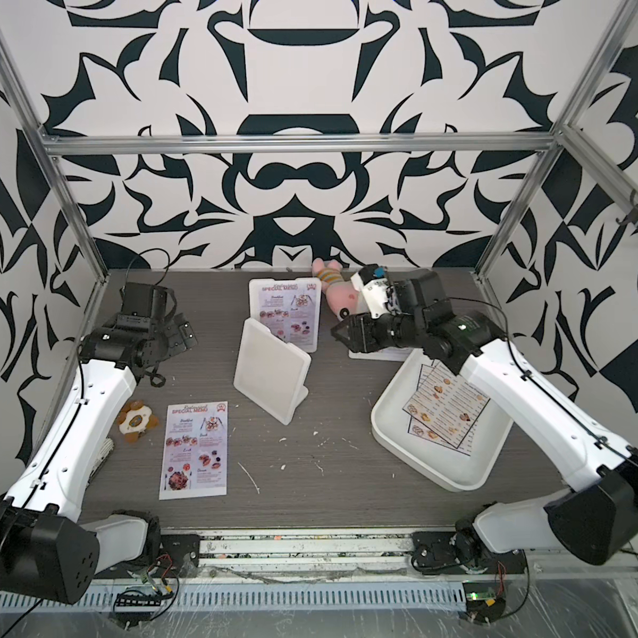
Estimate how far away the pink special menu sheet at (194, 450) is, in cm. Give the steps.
Edges: (162, 450), (227, 450)
Actual span ≈ 14.3 cm
Apparent span = 227 − 162 = 65 px
Focal length ≈ 400 px
Distance = focal length × actual span ÷ apparent span = 400 × 14.3 ÷ 65 = 88.0 cm
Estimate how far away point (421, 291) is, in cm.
57.3
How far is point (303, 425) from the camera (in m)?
0.919
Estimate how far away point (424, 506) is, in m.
0.816
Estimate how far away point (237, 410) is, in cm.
94.8
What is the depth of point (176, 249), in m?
1.205
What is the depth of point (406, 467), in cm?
84.9
